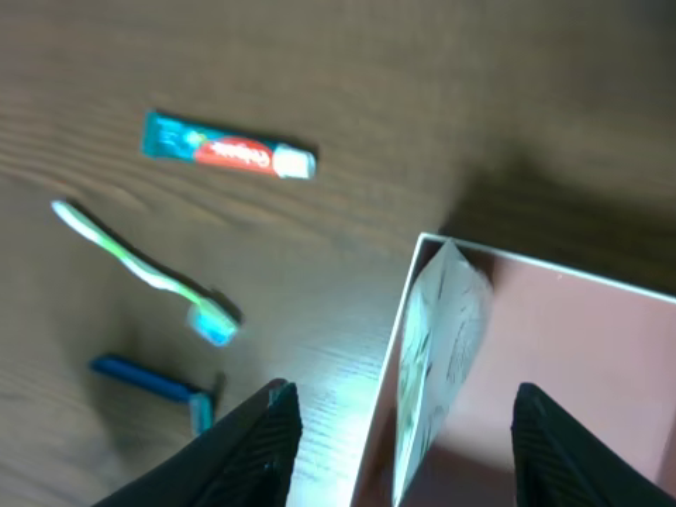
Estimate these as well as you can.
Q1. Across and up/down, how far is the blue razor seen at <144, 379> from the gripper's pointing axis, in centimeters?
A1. left 20.6 cm, down 17.3 cm

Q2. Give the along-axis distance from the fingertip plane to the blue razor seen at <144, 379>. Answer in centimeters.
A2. 21.4 cm

